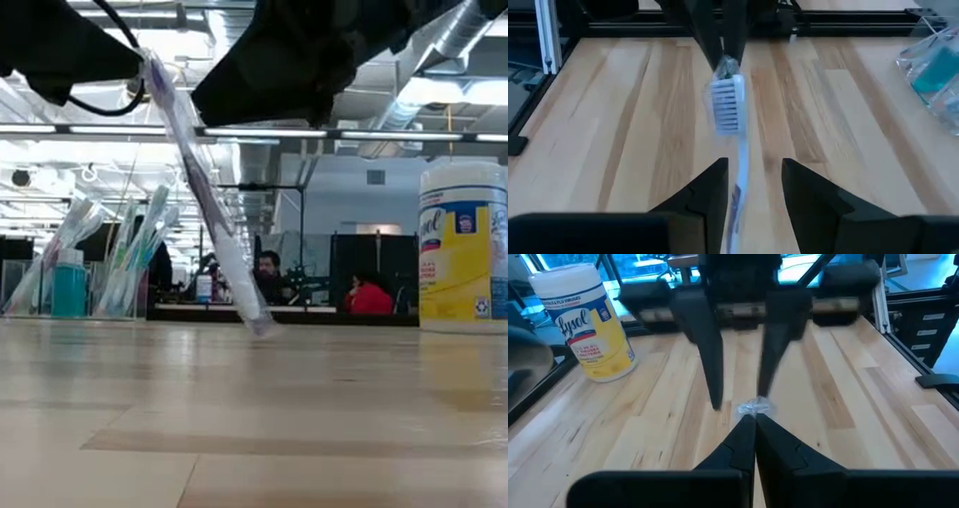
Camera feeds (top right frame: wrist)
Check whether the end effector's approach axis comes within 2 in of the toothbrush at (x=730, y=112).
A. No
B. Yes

B.

